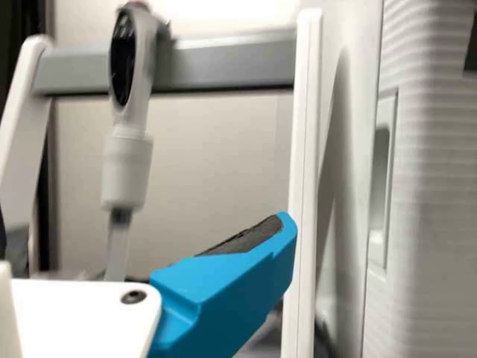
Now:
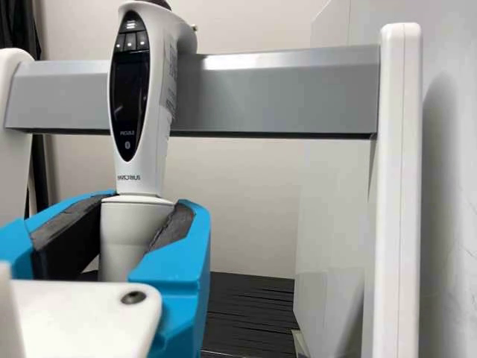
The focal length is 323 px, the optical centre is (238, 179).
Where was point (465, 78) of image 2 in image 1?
[352, 47]
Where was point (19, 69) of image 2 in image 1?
[44, 52]
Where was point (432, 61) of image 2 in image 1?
[339, 42]
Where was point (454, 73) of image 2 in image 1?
[348, 46]
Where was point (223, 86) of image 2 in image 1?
[189, 58]
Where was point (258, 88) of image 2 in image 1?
[214, 58]
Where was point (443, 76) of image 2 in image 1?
[344, 50]
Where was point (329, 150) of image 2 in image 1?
[291, 133]
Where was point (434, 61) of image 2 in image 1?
[340, 42]
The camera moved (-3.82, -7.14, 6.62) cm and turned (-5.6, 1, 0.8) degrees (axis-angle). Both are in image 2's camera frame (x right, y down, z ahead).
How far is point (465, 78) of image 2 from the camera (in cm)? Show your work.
In image 1: (352, 47)
Lens distortion: small
Corrected for the turn = (352, 47) rotated by (5.6, -1, -0.8) degrees = (349, 8)
Shift in x = 349 - 465 = -116 px
Pixels from centre = 349 - 238 = 111 px
Depth = (focal length * move right - pixels from centre * move ahead) / shift = (323 * (-3.82) - 111 * 6.62) / (-116) = (-1233.86 - 734.82) / (-116) = -1968.68 / (-116) = 17.0 cm
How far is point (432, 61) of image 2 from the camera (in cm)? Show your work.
In image 1: (339, 42)
Lens distortion: small
Corrected for the turn = (339, 42) rotated by (5.6, -1, -0.8) degrees = (335, 2)
Shift in x = 335 - 432 = -97 px
Pixels from centre = 335 - 238 = 97 px
Depth = (focal length * move right - pixels from centre * move ahead) / shift = (323 * (-3.82) - 97 * 6.62) / (-97) = (-1233.86 - 642.14) / (-97) = -1876 / (-97) = 19.3 cm
